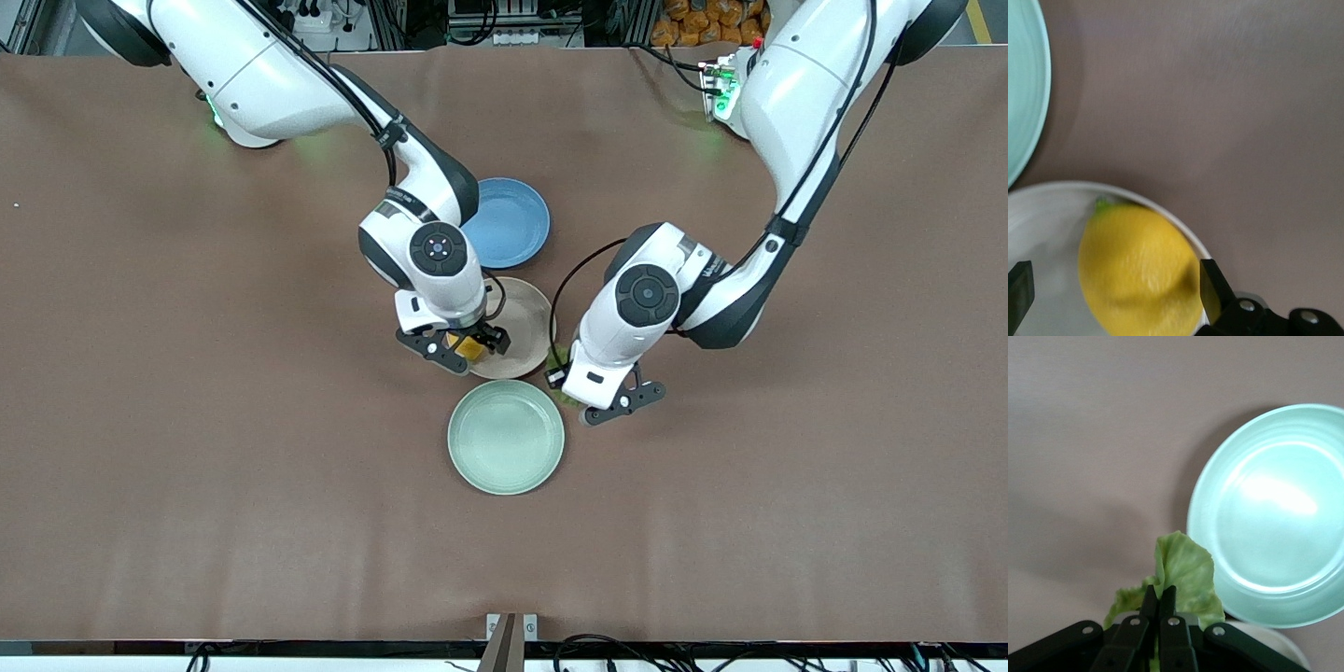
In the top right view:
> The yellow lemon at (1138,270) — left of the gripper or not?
No
